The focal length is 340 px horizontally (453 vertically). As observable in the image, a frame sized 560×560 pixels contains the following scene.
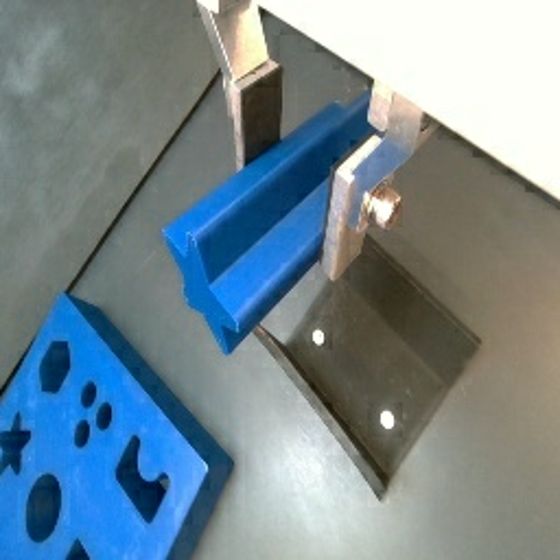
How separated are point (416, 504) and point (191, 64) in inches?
16.46

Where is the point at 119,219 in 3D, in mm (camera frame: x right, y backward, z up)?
(-195, -432, 60)

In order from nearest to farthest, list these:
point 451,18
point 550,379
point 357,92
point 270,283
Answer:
point 451,18, point 270,283, point 550,379, point 357,92

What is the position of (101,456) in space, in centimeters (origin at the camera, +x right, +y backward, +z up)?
(-15.2, -30.1, -11.6)

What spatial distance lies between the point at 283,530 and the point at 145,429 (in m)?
0.13

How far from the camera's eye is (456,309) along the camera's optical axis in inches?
11.09

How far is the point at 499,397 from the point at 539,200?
0.13 metres

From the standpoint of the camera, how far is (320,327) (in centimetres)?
30.8

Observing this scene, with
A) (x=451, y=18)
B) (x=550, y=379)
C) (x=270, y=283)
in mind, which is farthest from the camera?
(x=550, y=379)

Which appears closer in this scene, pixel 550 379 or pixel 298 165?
pixel 298 165

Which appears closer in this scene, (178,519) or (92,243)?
(178,519)

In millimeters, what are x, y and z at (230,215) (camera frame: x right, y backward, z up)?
(-15, -122, 18)

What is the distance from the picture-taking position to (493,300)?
27.4 cm

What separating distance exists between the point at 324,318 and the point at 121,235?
27.2 centimetres

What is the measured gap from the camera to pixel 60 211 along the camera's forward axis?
1.331ft

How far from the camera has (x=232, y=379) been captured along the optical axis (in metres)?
0.33

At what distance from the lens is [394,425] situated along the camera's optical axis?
0.884ft

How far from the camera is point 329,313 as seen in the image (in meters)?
0.31

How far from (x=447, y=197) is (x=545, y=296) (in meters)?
0.10

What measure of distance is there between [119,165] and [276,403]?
288 mm

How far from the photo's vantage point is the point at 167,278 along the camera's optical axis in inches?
15.22

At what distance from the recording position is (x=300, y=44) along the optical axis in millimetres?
403

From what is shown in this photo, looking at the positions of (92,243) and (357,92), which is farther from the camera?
(92,243)
